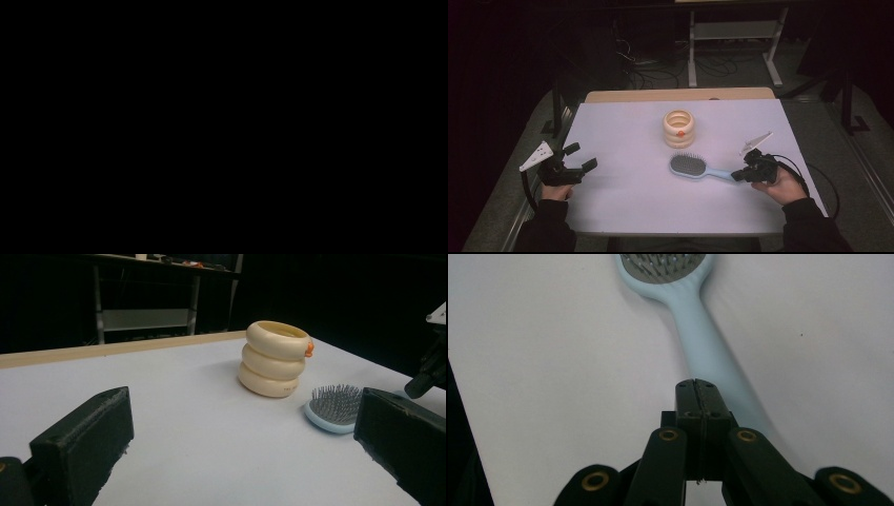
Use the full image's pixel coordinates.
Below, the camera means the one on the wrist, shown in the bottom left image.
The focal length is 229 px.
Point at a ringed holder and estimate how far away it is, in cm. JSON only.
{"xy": [274, 359], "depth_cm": 33.0}
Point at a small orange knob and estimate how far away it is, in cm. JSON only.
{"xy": [310, 349], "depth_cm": 33.0}
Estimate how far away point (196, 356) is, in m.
0.452
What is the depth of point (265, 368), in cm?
33.6
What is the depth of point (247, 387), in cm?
36.8
